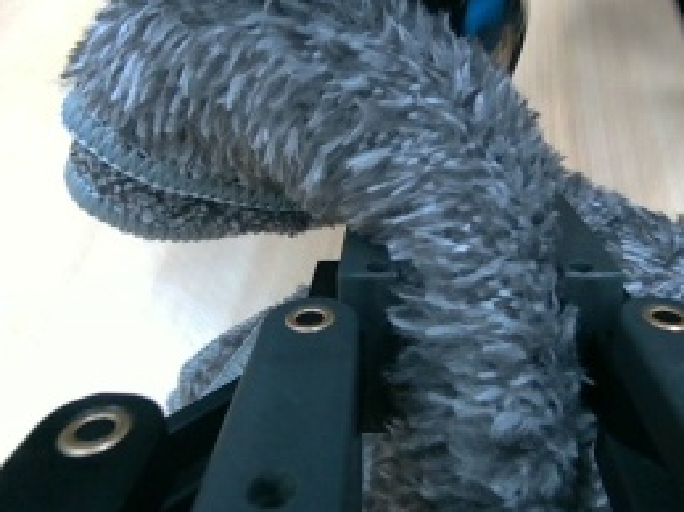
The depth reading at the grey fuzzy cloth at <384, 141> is 8.7 centimetres.
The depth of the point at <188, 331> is 17.4 centimetres.
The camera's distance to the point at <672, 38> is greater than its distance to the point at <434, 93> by 14.7 centimetres.
